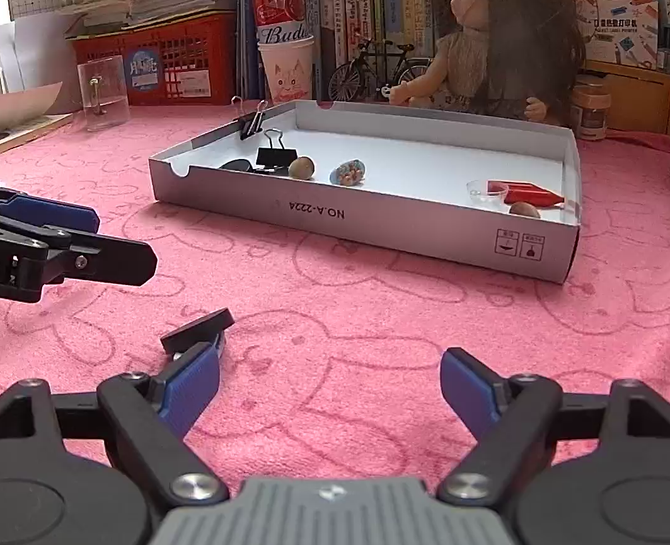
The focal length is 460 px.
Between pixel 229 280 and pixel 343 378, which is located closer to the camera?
pixel 343 378

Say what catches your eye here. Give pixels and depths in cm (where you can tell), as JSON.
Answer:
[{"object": "black binder clip", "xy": [274, 157], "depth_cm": 38.2}, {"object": "brown nut", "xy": [303, 168]}, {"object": "shallow white box", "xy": [370, 228], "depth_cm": 27.3}, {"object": "small patterned clip", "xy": [350, 173], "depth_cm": 35.3}]

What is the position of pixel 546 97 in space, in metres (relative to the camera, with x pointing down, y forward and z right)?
(-0.178, 0.429, 0.221)

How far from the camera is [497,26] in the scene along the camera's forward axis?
0.422 m

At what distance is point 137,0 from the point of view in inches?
25.50

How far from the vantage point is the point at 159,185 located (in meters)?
0.338

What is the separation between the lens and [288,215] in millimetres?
296

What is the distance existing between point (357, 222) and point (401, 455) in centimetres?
15.2

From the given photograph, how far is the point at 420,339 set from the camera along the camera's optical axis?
21.0cm

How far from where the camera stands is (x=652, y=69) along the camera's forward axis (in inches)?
17.61

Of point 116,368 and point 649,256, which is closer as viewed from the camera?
point 116,368

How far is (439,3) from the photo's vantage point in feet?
1.643

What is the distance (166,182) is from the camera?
1.092 ft

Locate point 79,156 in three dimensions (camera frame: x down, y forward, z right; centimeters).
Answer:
(-13.4, 49.1, -30.6)

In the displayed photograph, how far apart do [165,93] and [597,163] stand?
670mm

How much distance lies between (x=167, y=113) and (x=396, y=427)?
65.0cm

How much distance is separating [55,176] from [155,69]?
37.6cm

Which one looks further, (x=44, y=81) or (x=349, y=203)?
(x=44, y=81)
